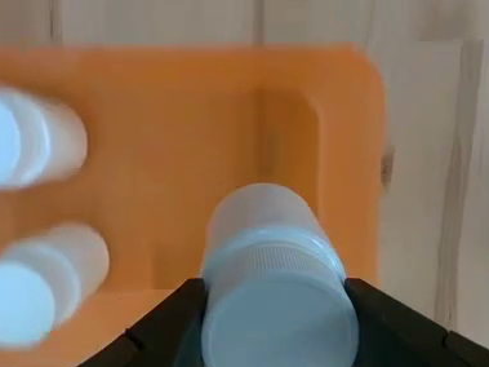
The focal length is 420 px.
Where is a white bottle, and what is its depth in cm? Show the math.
Pixel: (4, 136)
Edge pixels: (3, 88), (3, 189)
Size in the image = 189 - 88 = 101 px
Actual size ≈ 3.7 cm
Distance from the camera = focal length * actual size / size in the image = 420 * 3.7 / 101 = 15.4 cm
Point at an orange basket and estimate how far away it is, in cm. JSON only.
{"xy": [213, 120], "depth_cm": 22.1}
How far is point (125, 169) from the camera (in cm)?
22.3
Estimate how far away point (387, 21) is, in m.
0.215
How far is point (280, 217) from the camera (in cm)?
11.5
